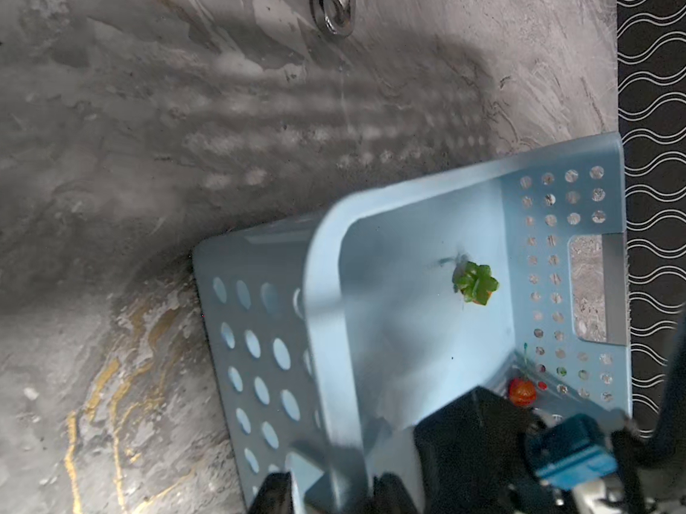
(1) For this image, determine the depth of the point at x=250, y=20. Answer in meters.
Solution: about 0.171 m
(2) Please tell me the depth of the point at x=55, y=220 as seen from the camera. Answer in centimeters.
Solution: about 12.1 cm
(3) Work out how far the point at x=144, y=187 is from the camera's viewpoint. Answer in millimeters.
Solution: about 139 mm
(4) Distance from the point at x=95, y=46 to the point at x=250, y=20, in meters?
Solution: about 0.064 m
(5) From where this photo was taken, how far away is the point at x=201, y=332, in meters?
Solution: about 0.152 m
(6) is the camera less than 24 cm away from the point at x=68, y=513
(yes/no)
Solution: yes
